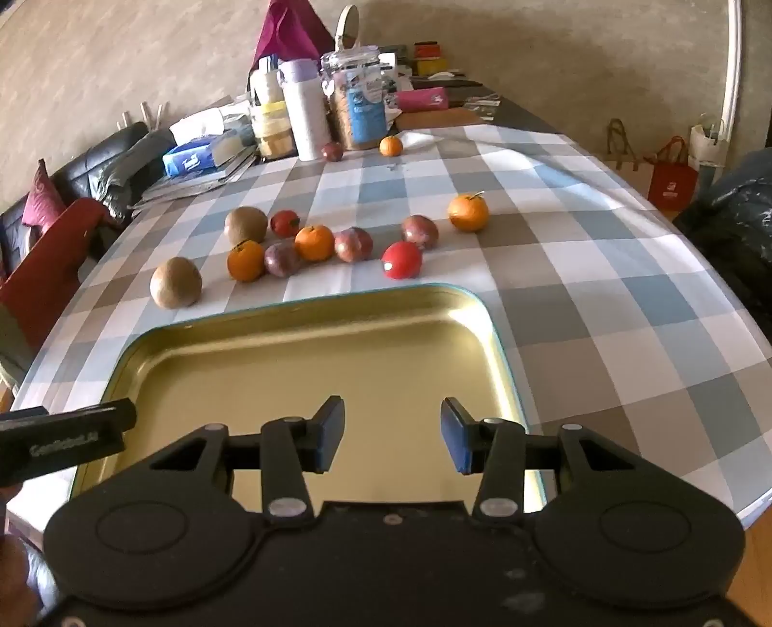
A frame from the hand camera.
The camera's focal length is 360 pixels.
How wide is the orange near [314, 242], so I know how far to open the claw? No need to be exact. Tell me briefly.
Just about 40 millimetres.
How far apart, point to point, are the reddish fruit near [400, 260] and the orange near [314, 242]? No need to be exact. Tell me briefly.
It comes to 93 millimetres.
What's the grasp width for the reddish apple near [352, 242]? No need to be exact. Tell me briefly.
Looks like 36 millimetres.
